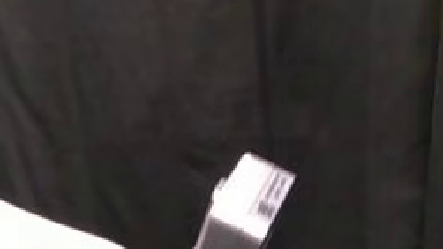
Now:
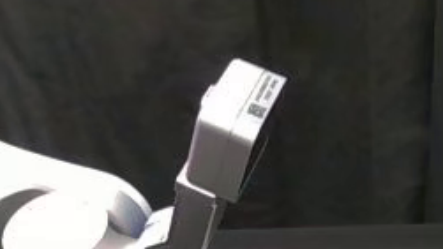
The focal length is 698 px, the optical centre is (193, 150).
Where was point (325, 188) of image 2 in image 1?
[319, 247]
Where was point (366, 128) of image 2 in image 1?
[362, 190]
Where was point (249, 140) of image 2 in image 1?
[258, 238]
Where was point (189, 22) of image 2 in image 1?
[193, 76]
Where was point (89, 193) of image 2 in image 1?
out of view
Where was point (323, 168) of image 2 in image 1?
[319, 228]
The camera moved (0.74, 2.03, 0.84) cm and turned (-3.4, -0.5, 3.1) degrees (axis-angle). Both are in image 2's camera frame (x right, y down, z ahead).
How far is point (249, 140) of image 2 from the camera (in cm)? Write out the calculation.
Same point in image 1: (258, 238)
Lens distortion: small
Without the rotation = (258, 238) rotated by (3.4, 0.5, -3.1) degrees = (267, 192)
Shift in y = 192 - 140 = 52 px
Pixels from centre = 192 - 150 = 42 px
Depth = (focal length × move down - pixels from centre × move ahead) / shift = (698 × 2.03 - 42 × 0.84) / 52 = (1416.94 - 35.28) / 52 = 1381.66 / 52 = 26.6 cm
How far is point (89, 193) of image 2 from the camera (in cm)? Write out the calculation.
Same point in image 1: out of view, so can't triangulate
Depth ≈ 40.1 cm
